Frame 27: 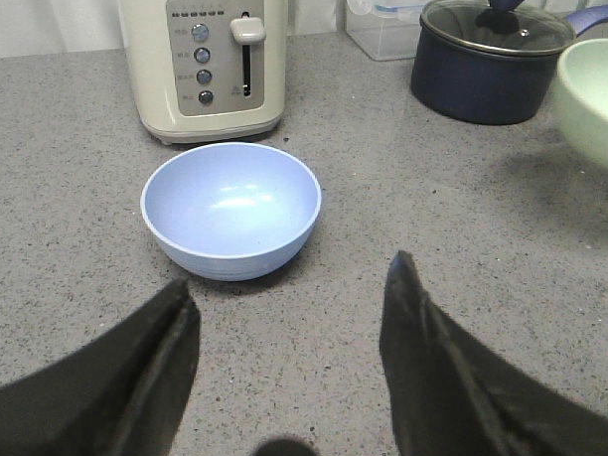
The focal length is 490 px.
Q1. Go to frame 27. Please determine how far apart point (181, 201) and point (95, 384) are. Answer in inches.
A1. 13.4 in

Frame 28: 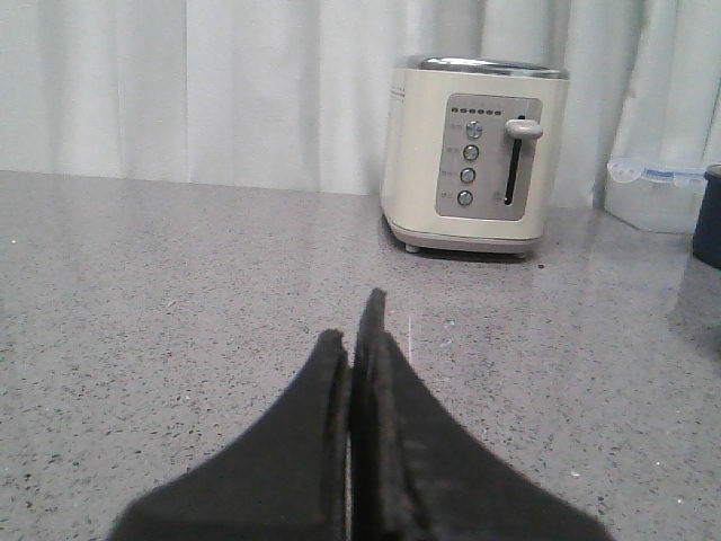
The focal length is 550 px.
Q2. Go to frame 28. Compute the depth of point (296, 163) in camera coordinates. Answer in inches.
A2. 29.6 in

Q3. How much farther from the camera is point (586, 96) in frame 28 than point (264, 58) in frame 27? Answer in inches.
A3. 11.3 in

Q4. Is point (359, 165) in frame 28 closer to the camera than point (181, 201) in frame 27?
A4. No

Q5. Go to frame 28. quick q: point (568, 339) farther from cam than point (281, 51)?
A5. No

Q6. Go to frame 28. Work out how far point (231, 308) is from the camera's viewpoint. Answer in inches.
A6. 15.5 in

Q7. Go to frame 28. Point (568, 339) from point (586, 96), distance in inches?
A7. 18.2 in

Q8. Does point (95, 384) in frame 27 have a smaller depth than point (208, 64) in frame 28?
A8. Yes

